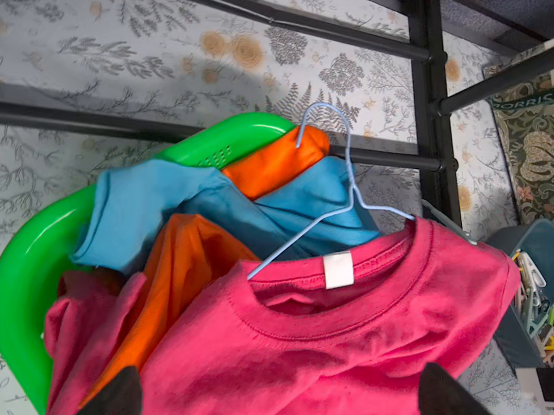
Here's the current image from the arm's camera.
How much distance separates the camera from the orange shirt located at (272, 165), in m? Maybe 0.309 m.
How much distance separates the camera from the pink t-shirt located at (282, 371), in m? Maybe 0.235 m.
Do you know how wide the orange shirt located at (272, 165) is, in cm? It's about 3.9 cm across.
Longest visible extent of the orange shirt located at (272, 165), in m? Roughly 0.100 m.
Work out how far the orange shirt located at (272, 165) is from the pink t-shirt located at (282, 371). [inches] Looks like 6.4 in.
